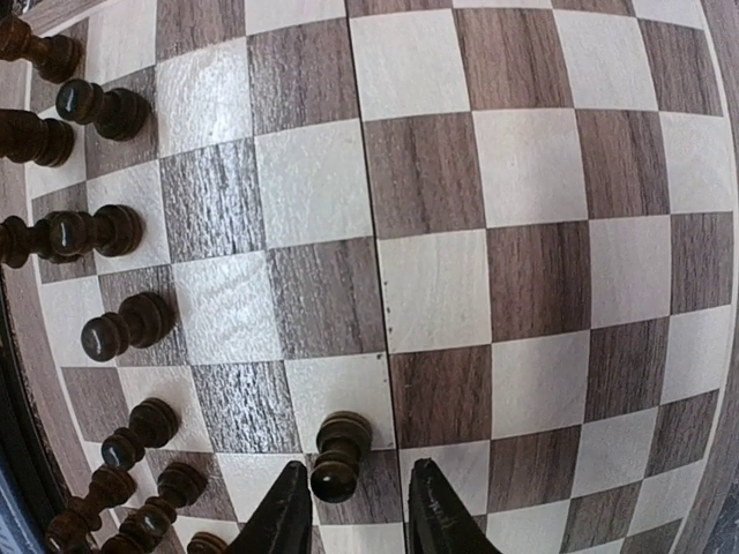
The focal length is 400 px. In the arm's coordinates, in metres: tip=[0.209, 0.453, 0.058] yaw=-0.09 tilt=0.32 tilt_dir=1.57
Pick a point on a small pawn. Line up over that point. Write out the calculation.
Small pawn: pixel (119, 112)
Spot straight below the gripper: (360, 478)
Offset right in the image ≈ -0.068 m
Offset up in the image ≈ 0.097 m
Image right, in the arm's axes = (cos(yaw), sin(yaw)) = (cos(-0.09), sin(-0.09)) = (0.996, -0.090)
Image up, in the arm's axes = (-sin(yaw), cos(yaw)) = (0.090, 0.996)
Move = offset right * image right + offset up * image up = -0.068 * (0.996, -0.090) + 0.097 * (0.090, 0.996) = (-0.059, 0.103) m
New position = tip + move = (0.209, 0.453) + (-0.059, 0.103) = (0.150, 0.556) m
Distance to move = sqrt((-0.059)^2 + 0.103^2) = 0.119 m
Lined up already (within 0.02 m)? 0.119 >= 0.02, so no
